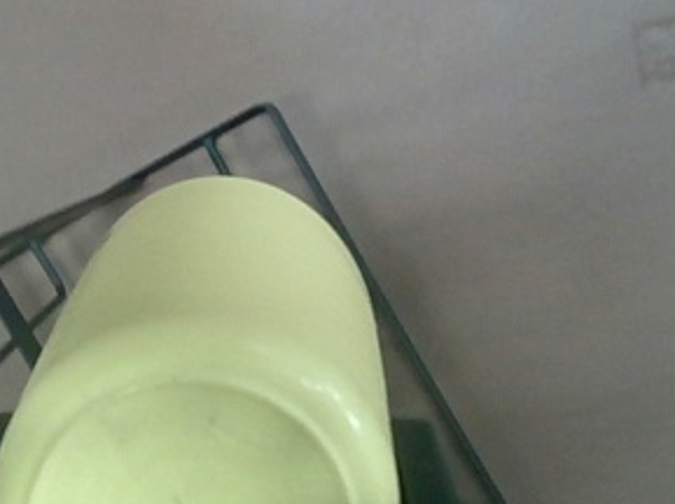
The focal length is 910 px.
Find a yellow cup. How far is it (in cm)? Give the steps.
Position in the image: (197, 500)
Edges: (8, 432), (388, 432)
Size in the image = 388 - 8 = 380 px
Actual size: about 5.3 cm
Depth = focal length * actual size / size in the image = 910 * 5.3 / 380 = 12.7 cm
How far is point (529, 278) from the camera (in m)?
0.326
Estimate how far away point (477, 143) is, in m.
0.325
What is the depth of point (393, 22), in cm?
32.6
